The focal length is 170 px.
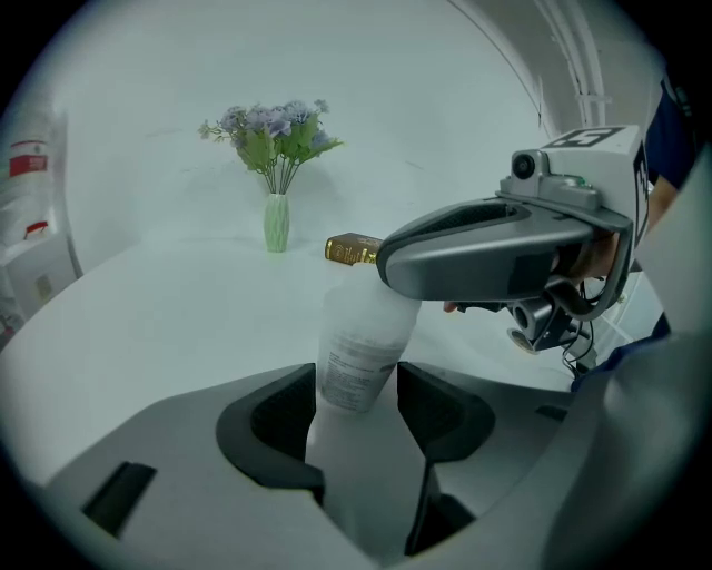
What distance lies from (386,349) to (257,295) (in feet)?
0.665

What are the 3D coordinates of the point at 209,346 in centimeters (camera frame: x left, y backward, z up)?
(13.8, -12.4, -5.9)

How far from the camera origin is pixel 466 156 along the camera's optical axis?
0.563 metres

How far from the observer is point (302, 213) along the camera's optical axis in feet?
1.549

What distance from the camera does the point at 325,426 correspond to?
92mm

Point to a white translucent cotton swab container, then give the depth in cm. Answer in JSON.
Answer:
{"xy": [363, 344], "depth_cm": 7.7}

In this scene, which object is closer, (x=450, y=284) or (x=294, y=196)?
(x=450, y=284)

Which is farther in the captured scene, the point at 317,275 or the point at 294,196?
the point at 294,196

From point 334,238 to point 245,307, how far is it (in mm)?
248

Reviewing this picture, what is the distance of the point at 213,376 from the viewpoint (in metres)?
0.101

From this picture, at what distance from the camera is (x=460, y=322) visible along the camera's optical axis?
23.6 centimetres

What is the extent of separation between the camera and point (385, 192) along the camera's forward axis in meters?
0.532

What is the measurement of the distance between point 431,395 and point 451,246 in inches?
2.52

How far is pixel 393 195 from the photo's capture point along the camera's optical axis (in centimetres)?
54.8

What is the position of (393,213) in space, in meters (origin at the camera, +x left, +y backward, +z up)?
(-0.138, -0.582, 0.261)

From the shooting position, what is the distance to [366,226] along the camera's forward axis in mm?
569

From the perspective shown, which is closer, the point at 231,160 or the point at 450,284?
the point at 450,284

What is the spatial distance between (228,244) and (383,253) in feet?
1.500
